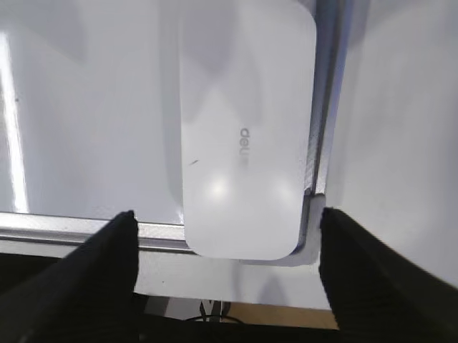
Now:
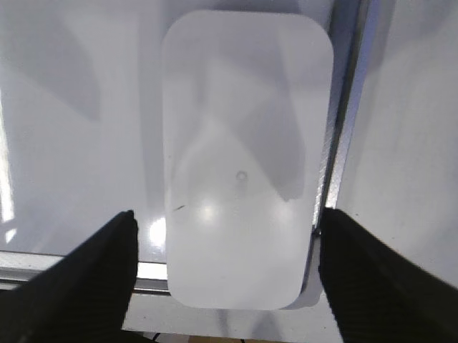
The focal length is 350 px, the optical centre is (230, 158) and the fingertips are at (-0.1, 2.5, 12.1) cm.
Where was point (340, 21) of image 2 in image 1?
[324, 0]
